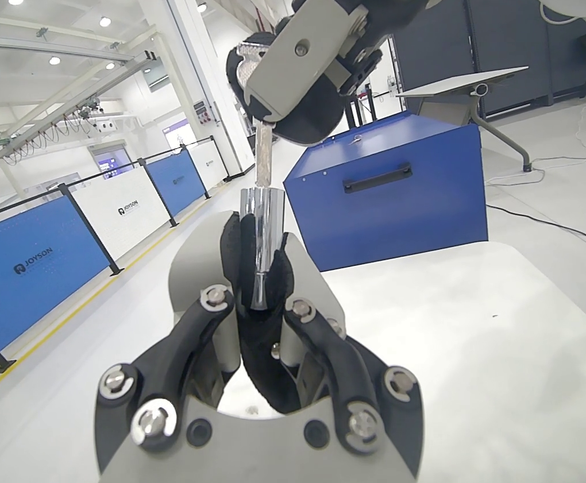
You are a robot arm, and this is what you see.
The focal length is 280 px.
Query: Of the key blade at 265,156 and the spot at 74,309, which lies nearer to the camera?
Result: The key blade at 265,156
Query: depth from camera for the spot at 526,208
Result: About 172.7 cm
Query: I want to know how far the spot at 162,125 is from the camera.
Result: About 569.8 cm
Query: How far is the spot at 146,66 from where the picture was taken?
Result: About 495.3 cm
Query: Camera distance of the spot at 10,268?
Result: About 207.7 cm
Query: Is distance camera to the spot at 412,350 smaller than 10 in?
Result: Nope
